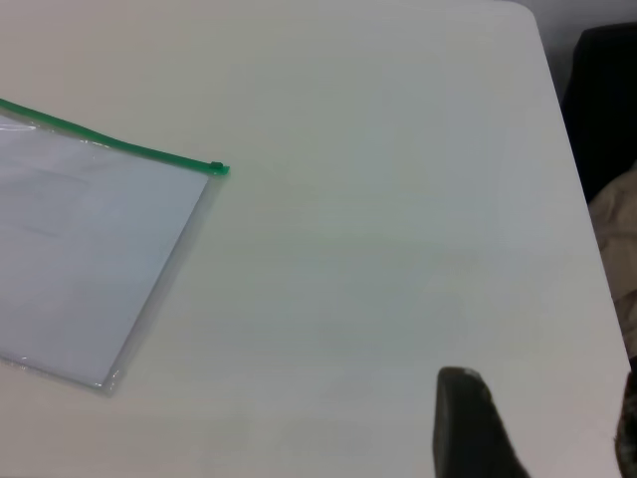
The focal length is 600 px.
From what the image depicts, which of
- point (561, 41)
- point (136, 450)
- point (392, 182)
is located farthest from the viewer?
point (561, 41)

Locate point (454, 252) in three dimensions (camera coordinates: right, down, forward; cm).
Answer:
(12.8, 0.8, 54.8)

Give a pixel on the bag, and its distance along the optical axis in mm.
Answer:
(91, 269), 522 mm

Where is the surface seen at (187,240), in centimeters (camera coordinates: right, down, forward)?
(-11.2, -0.3, 54.2)

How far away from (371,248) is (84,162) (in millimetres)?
285

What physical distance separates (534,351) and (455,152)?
0.213 meters

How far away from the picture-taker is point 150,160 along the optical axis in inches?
23.04

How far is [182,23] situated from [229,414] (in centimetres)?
45.1

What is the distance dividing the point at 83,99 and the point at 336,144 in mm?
263

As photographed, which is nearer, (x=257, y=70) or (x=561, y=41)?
(x=257, y=70)

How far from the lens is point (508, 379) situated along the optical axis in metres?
0.490

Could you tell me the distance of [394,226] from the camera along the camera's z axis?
0.560 m

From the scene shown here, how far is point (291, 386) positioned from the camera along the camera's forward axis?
48.0cm

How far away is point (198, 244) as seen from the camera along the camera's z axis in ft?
1.772

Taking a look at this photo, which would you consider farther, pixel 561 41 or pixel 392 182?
pixel 561 41

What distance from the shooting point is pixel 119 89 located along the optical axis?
63.3 cm

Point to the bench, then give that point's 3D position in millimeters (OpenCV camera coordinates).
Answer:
(398,198), at (81, -43, 576)

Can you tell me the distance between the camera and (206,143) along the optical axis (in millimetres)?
601

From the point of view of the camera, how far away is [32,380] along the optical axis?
1.552 ft
